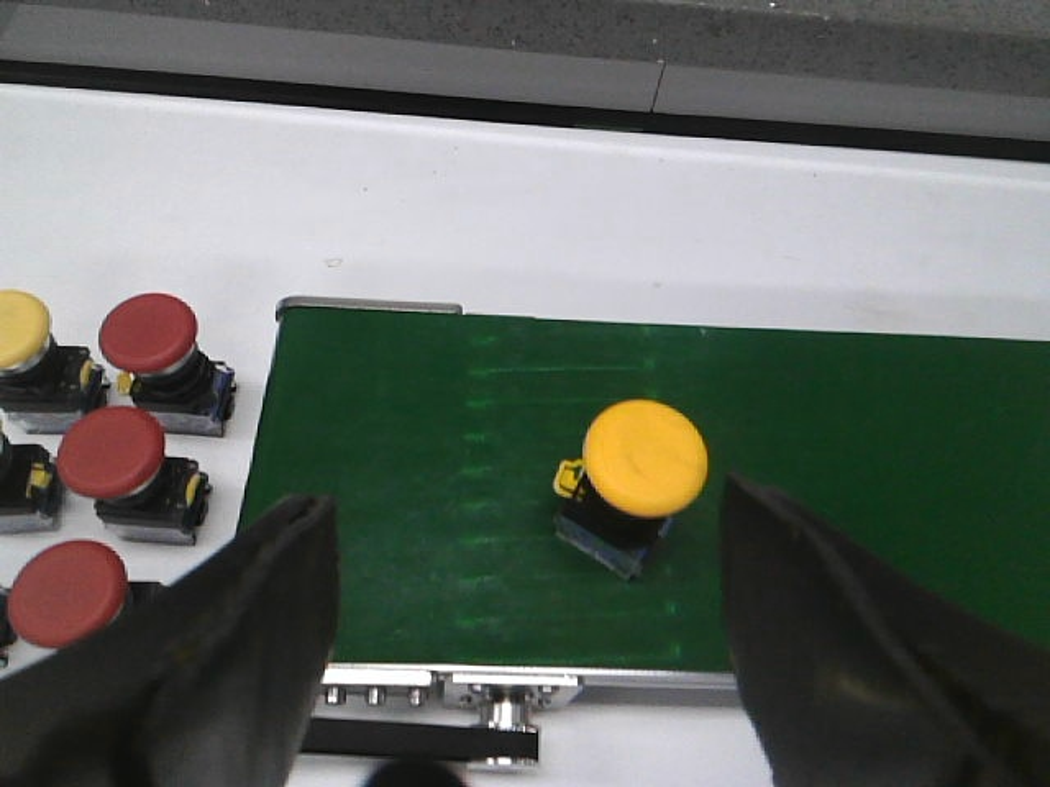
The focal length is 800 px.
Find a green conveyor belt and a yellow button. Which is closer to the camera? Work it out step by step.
Green conveyor belt: pixel (435, 422), depth ≈ 32.7 cm
Yellow button: pixel (643, 450), depth ≈ 26.5 cm
Comparison: 26.5 < 32.7
Answer: yellow button
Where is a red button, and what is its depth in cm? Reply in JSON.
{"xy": [148, 335], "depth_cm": 32.7}
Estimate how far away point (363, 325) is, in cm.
34.5
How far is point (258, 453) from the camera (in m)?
0.32
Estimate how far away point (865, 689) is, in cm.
7.9
